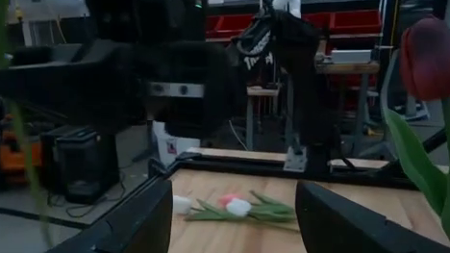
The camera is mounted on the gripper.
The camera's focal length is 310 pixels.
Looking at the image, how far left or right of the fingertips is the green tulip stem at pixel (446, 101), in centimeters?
right by 12.3
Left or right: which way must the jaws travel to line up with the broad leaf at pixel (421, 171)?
right
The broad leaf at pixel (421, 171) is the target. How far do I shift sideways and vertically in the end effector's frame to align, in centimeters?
right by 12.0 / down by 2.7
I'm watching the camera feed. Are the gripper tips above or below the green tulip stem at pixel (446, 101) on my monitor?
below
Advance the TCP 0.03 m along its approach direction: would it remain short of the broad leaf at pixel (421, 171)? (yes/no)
yes
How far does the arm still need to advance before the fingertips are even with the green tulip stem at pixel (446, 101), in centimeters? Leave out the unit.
7.5
